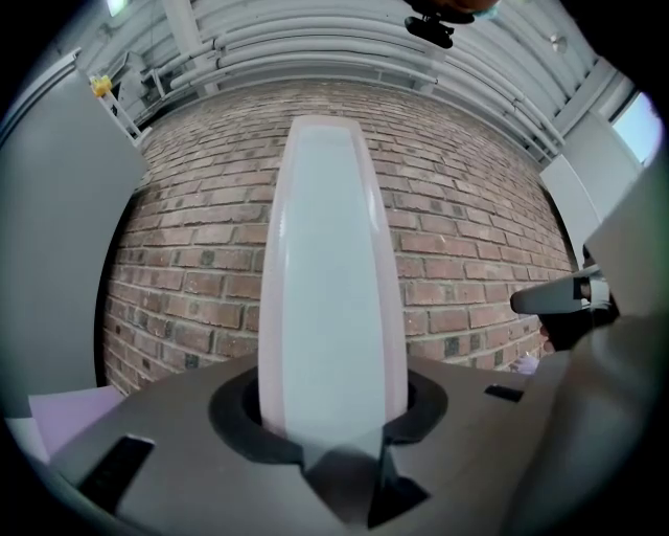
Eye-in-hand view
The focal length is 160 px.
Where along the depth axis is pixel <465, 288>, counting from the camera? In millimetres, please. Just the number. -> 310
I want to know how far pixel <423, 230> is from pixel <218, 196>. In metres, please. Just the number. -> 0.541
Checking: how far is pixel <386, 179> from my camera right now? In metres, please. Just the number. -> 0.387
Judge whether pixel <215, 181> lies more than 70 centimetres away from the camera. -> No.
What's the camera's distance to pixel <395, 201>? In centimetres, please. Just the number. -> 36.6
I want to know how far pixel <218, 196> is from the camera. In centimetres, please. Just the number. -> 35.3
